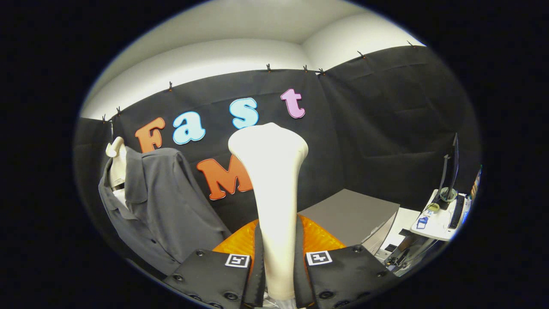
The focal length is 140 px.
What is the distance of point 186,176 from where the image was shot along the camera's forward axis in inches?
11.33

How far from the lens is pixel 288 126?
44.82 inches

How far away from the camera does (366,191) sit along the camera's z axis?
122.4 centimetres

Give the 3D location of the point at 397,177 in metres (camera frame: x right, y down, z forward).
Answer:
(1.038, 0.172, 0.880)

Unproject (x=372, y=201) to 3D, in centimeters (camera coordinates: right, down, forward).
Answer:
(40.5, 20.1, 48.0)

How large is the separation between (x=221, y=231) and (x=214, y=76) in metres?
1.224

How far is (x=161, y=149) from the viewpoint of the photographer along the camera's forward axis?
267mm

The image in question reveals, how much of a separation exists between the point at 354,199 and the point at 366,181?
857 millimetres

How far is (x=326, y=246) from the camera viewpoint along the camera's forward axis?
7.8cm

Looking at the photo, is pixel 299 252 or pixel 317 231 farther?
pixel 317 231

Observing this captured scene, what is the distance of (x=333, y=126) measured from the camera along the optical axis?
52.08 inches

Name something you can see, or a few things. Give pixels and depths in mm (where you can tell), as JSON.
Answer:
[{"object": "grey short-sleeved shirt", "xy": [161, 206]}, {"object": "white garment steamer", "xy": [272, 189], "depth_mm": 117}, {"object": "pale mannequin torso", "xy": [116, 165]}, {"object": "white desk", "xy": [437, 221]}, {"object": "grey box", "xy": [351, 214], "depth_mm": 445}, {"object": "monitor", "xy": [451, 167]}]

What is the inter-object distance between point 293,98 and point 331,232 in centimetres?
118.9

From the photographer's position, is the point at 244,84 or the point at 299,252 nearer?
the point at 299,252

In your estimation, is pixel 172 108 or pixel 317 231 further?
pixel 172 108

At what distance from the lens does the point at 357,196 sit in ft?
1.844

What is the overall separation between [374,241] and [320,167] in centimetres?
96.3

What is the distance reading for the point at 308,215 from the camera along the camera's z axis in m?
0.516
